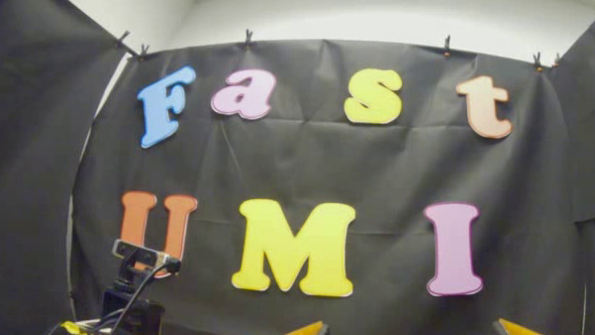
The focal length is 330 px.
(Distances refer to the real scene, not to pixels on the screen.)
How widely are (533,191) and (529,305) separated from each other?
1.377ft

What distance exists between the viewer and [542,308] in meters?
0.625

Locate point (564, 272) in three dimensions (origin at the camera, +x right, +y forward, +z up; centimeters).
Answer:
(76.8, 63.9, -34.7)

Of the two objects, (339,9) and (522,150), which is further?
(339,9)

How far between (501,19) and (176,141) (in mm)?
1978

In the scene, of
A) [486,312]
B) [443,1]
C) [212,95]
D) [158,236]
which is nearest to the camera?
[486,312]

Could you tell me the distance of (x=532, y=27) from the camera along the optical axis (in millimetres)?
1461

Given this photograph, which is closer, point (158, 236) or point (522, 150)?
point (522, 150)

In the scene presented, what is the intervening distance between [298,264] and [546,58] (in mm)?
1417

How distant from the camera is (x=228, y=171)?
105.5cm

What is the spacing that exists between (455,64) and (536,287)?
3.244 feet

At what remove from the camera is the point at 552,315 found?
0.598 m

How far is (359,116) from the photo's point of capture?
41.32 inches

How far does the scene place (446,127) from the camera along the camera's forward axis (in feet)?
3.146

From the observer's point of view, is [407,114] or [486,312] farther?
[407,114]

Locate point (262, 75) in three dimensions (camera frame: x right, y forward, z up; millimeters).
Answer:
(-155, 1187, 396)

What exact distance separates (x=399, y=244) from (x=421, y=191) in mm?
192

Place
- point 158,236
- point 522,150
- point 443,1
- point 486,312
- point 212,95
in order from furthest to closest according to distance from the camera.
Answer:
point 443,1 → point 212,95 → point 158,236 → point 522,150 → point 486,312

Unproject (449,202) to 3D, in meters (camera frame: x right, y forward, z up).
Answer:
(0.449, 0.858, -0.116)

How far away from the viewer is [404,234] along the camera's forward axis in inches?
33.55

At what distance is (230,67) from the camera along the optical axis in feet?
4.065

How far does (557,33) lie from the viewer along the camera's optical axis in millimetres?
1413

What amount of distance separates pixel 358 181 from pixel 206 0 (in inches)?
90.98
